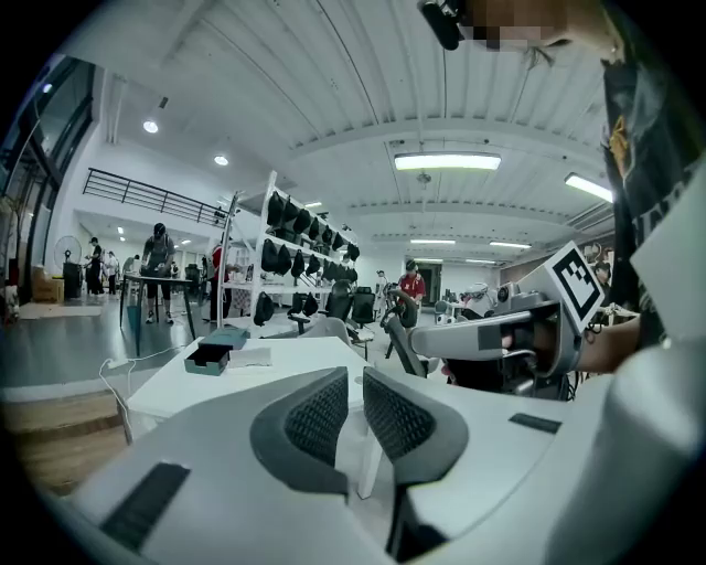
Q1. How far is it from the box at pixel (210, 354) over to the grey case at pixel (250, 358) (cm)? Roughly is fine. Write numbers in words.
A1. seventeen centimetres

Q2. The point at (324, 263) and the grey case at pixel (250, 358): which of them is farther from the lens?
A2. the point at (324, 263)

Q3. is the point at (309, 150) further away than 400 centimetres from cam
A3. nope

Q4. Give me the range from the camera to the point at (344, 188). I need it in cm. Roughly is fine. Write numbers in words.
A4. two hundred eighty-three centimetres

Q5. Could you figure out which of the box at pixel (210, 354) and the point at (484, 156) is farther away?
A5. the point at (484, 156)

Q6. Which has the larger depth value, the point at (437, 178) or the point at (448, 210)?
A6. the point at (448, 210)

